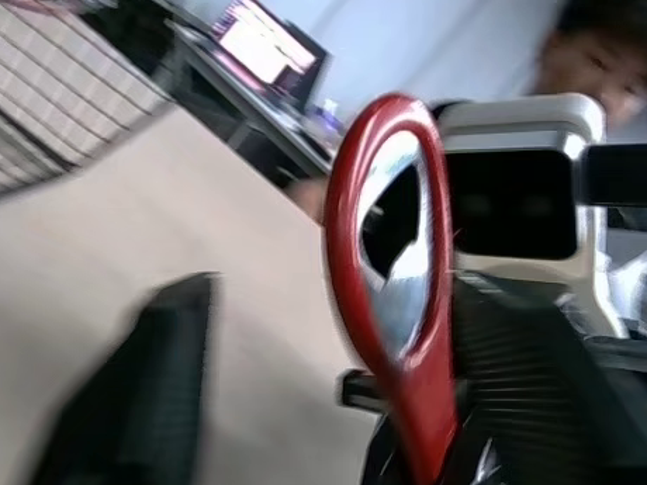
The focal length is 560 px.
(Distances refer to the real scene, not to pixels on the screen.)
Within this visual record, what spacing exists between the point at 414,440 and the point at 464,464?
16 millimetres

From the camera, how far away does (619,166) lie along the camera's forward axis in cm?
15.2

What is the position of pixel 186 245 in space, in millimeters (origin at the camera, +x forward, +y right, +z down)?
(301, -75, 1)

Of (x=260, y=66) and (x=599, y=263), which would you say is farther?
(x=260, y=66)

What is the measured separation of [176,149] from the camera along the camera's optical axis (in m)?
0.43

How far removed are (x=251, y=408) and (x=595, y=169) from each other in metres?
0.15

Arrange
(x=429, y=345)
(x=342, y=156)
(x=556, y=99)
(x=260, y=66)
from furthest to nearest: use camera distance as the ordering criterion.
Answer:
1. (x=260, y=66)
2. (x=556, y=99)
3. (x=429, y=345)
4. (x=342, y=156)

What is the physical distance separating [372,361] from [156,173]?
0.30 metres

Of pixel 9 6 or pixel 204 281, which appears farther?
pixel 9 6

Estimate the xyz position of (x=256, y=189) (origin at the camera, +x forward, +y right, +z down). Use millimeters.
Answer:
(507, -61, -49)

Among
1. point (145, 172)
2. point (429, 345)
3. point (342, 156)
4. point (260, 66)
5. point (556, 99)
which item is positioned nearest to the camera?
point (342, 156)

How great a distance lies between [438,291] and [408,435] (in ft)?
0.08

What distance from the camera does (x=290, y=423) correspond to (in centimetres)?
22.5

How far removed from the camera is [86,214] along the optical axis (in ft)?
0.82

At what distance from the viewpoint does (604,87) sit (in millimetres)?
851

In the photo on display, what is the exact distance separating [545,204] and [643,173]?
0.03 m

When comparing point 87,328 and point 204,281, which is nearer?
point 204,281

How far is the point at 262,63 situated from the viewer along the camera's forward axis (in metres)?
1.67

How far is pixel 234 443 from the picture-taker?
0.19m

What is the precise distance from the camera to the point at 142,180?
1.089 ft

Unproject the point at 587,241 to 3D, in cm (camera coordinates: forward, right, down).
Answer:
(16.5, 7.6, 0.0)

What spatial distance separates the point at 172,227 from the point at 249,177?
0.725ft

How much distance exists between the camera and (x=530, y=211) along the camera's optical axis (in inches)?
6.48
